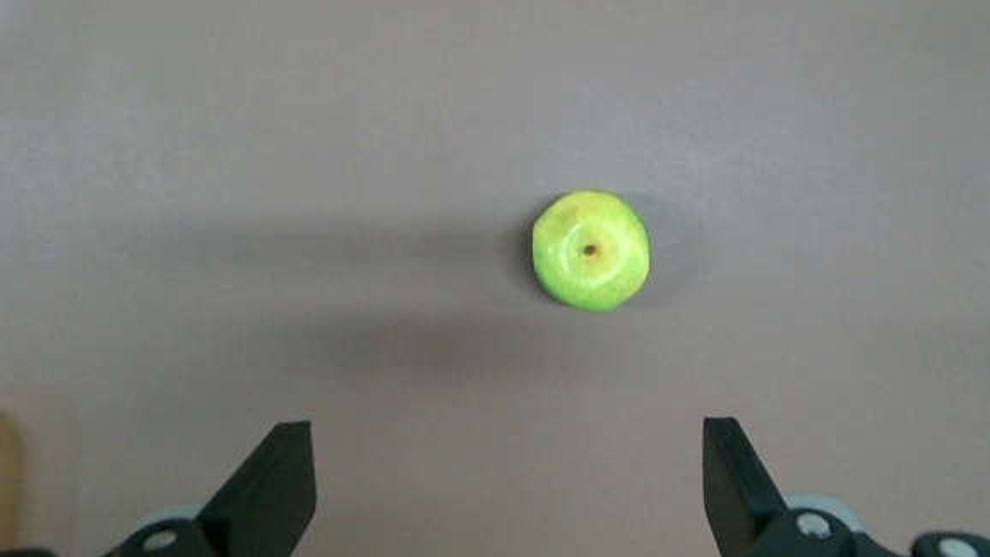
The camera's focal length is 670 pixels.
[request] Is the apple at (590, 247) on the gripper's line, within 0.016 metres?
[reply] no
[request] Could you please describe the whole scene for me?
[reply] A round, yellow-green fruit that looks like an apple rests on a plain greyish surface, with soft shadows around it. Two dark gripper fingers reach in from the bottom of the view. Part of a tan object is just visible at the left edge.
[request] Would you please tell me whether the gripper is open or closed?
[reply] The gripper is open.
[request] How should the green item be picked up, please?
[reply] Gently, by its opposite sides.
